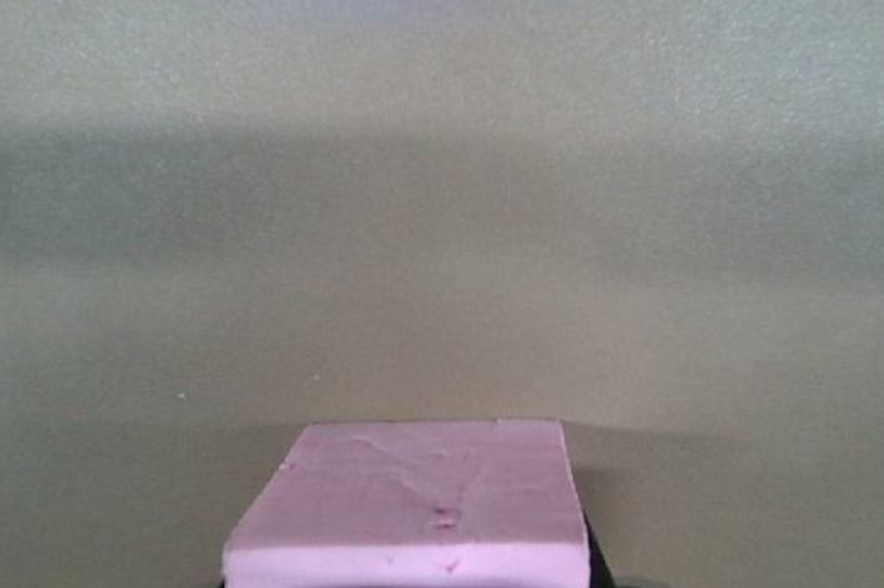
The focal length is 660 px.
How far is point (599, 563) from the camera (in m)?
0.128
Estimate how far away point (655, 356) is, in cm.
15.8
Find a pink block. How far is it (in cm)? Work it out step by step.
Position in the image: (407, 563)
Edge pixels: (225, 559), (587, 559)
Size in the image = 587 - 225 = 362 px
True size ≈ 6.0 cm
Distance from the camera = focal length * true size / size in the image = 660 * 6.0 / 362 = 10.9 cm
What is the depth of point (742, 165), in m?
0.146
